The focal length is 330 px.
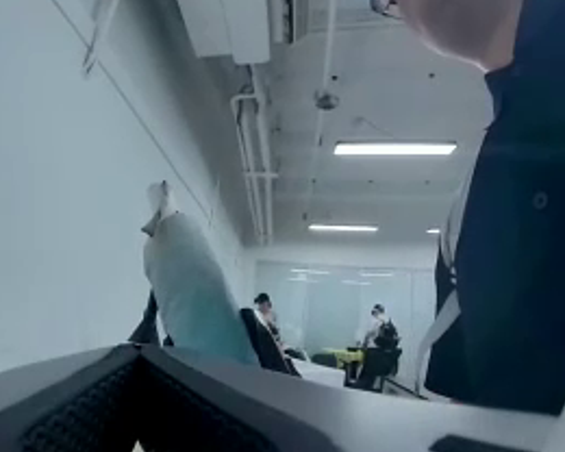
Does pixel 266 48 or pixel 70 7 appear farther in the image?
pixel 266 48

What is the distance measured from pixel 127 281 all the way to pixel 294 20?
1.85 m

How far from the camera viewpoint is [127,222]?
5.027 ft

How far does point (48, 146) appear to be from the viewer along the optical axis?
2.845 feet

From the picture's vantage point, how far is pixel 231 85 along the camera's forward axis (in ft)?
11.06

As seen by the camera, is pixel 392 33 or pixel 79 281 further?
pixel 392 33

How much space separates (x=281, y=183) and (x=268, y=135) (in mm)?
3420

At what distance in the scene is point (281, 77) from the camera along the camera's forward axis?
3.62 meters

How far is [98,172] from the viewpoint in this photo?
1212 mm

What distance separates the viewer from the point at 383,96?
4030 mm

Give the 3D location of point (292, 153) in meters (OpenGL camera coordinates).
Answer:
(0.189, 1.170, -5.490)

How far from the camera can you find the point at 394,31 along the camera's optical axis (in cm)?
302.7

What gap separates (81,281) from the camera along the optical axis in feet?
3.73

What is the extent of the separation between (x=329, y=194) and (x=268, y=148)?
4.12 metres

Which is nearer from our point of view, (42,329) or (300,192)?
(42,329)

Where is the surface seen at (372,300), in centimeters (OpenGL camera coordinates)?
(192.5, -156.1, -742.8)

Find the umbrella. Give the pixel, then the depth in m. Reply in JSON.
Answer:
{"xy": [187, 283], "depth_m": 0.267}

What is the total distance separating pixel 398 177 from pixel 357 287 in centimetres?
248.1
